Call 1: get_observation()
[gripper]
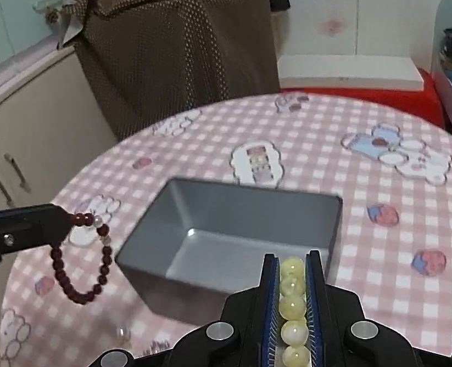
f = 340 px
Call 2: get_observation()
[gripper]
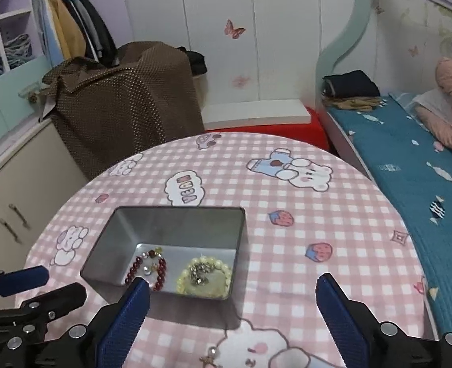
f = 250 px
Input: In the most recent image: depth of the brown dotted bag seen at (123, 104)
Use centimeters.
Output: It's 81.6 cm away.
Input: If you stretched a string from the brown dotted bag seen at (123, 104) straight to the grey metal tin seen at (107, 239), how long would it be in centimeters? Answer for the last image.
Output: ~72.3 cm
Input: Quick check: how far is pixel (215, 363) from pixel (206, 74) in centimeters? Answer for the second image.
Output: Around 158.2 cm.
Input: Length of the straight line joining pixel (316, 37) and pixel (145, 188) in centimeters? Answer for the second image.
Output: About 145.9 cm apart.
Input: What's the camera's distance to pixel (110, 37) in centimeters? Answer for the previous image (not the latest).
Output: About 93.2 cm.
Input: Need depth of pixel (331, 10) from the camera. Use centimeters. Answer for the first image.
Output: Maybe 137.1 cm.
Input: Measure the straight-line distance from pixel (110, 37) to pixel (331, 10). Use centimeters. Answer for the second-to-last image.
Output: 100.6 cm
